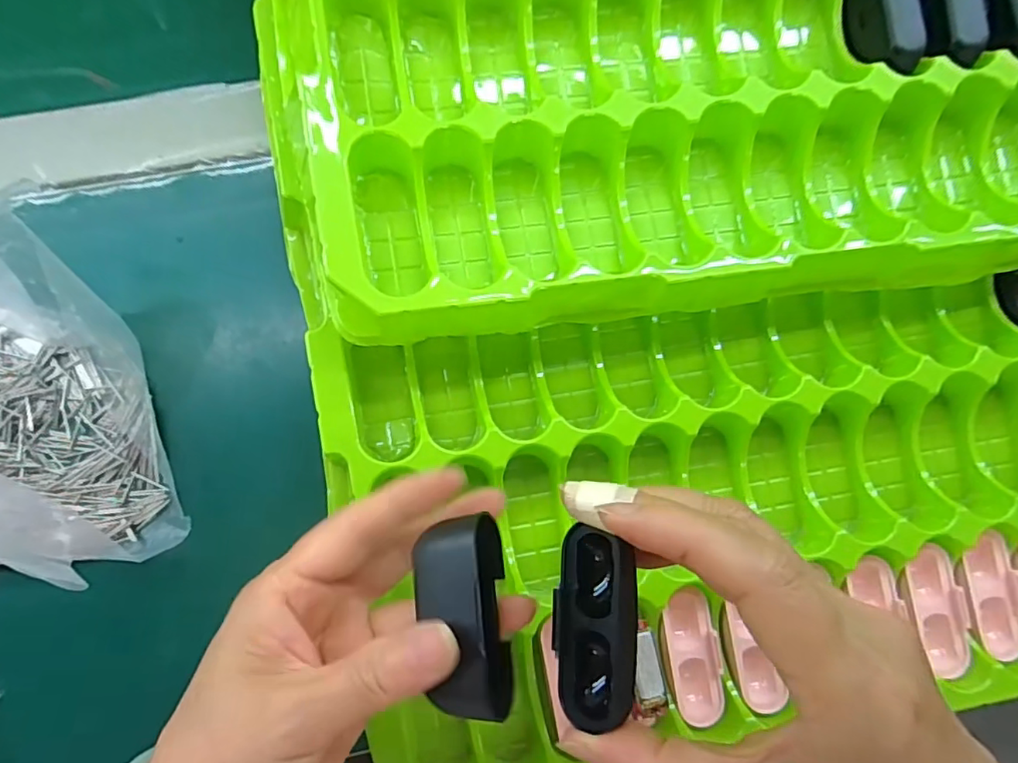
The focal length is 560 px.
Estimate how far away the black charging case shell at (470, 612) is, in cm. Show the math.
Opposite edges: (454, 518), (471, 721)
Real span ≈ 6.6 cm
Span in the image = √((471 − 454)² + (721 − 518)²) = 204 px
Distance from the camera = focal length × real span / span in the image = 560 × 6.6 / 204 = 18.1 cm
